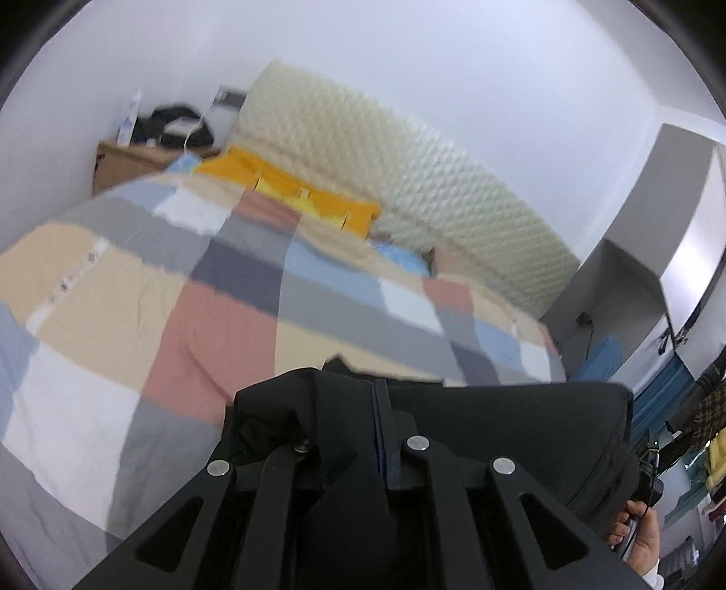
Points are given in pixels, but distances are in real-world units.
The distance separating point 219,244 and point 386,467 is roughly 57.4cm.
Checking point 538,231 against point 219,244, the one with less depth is point 219,244.
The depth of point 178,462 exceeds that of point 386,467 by 14.0cm.
